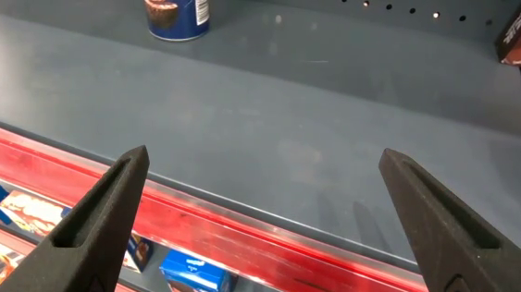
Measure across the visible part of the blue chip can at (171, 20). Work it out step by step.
Physical size ~ 5.7 cm
Opposite edges: (148, 20), (208, 20)
Size in the image = 208 - 148 = 60 px
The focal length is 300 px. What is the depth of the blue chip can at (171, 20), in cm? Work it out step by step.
Distance from the camera = focal length * physical size / size in the image = 300 * 5.7 / 60 = 28.5 cm
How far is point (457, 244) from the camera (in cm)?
7.7
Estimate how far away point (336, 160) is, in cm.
20.5
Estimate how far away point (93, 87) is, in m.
0.246
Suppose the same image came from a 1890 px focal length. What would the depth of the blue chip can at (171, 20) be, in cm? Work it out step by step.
Distance from the camera = focal length * physical size / size in the image = 1890 * 5.7 / 60 = 179.6 cm
